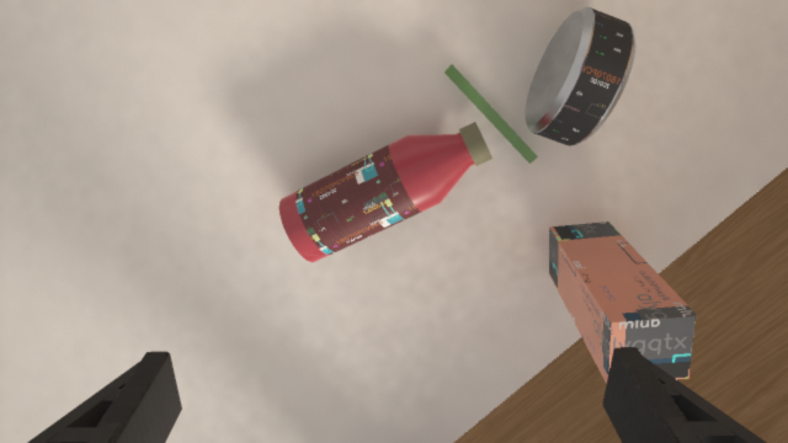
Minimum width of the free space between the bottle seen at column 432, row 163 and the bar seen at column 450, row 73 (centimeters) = 1.3
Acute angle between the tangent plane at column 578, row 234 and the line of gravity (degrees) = 0
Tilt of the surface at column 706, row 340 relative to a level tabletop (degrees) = 90
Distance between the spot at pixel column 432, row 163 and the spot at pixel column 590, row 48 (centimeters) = 12.2
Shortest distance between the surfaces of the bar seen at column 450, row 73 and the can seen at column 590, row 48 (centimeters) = 1.9
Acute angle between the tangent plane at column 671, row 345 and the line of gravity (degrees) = 90
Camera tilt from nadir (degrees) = 22
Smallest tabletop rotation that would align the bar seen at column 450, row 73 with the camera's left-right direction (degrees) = 45
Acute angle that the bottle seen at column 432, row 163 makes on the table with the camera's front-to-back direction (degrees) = 58
